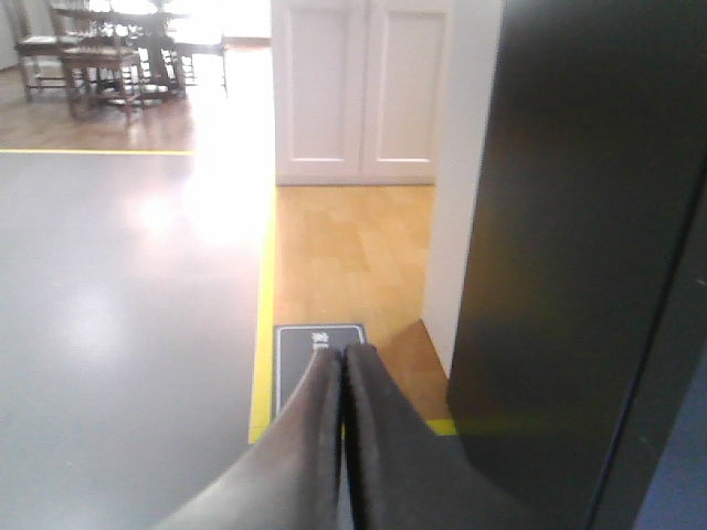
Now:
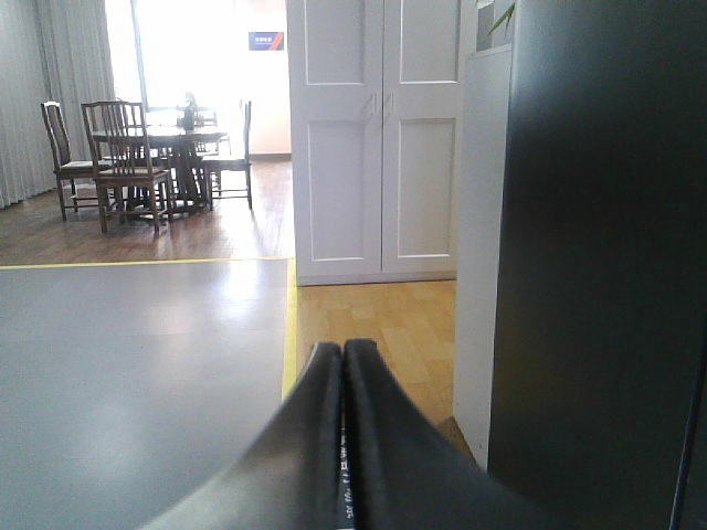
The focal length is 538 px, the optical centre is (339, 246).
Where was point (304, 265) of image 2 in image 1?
[283, 164]
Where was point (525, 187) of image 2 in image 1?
[514, 105]
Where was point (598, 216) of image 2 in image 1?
[584, 146]
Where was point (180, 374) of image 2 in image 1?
[157, 270]
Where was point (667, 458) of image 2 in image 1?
[619, 381]
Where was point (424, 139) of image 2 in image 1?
[413, 35]
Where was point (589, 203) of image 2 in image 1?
[577, 131]
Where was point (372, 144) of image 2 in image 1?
[358, 37]
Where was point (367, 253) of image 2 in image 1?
[347, 154]
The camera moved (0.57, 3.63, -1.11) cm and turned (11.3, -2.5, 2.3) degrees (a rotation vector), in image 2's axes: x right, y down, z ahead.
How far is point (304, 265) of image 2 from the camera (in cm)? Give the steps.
Match in image 1: (283, 164)
Lens distortion: small
Corrected for the turn = (283, 164) rotated by (-11.3, 2.5, -2.3) degrees = (306, 273)
Parallax in y = 273 − 265 = 8 px, too small to triangulate
Estimated depth ≈ 254.3 cm
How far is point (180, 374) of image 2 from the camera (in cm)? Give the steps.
Match in image 1: (157, 270)
Lens distortion: small
Corrected for the turn = (157, 270) rotated by (-11.3, 2.5, -2.3) degrees = (181, 385)
Parallax in y = 385 − 374 = 11 px
Pixels from centre = 385 − 246 = 139 px
Depth = (focal length × move down − pixels from centre × move ahead) / parallax = (538 × 3.63 − 139 × (-1.11)) / 11 = (1952.94 − (-154.29)) / 11 = 2107.23 / 11 = 191.6 cm
